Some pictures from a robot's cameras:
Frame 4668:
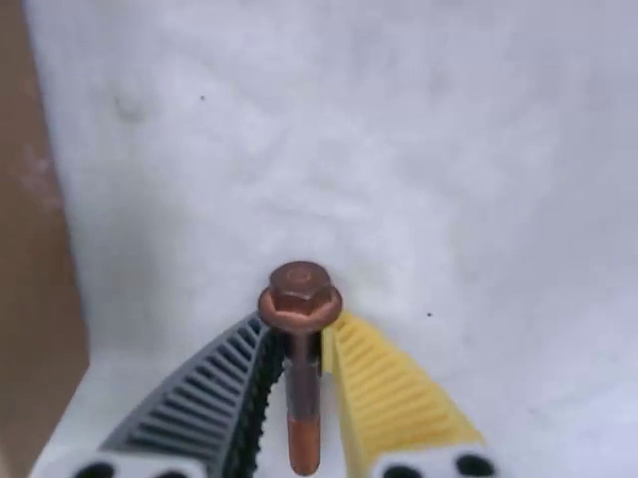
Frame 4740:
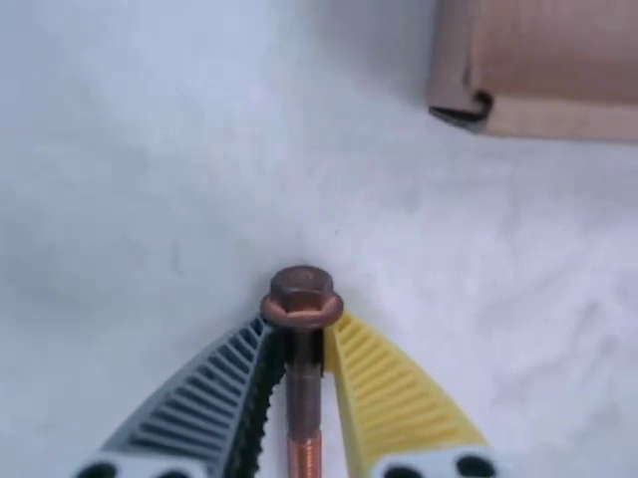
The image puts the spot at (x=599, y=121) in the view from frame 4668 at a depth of 0.10 meters.
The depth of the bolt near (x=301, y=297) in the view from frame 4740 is 0.11 meters.
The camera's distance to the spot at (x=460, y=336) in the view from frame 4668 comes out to 0.13 meters.
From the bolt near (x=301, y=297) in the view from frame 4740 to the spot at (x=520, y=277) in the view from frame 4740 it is 0.06 meters.
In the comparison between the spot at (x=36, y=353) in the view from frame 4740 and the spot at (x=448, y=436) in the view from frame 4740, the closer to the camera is the spot at (x=448, y=436) in the view from frame 4740.
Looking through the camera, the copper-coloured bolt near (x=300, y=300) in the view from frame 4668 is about 0.11 meters away.
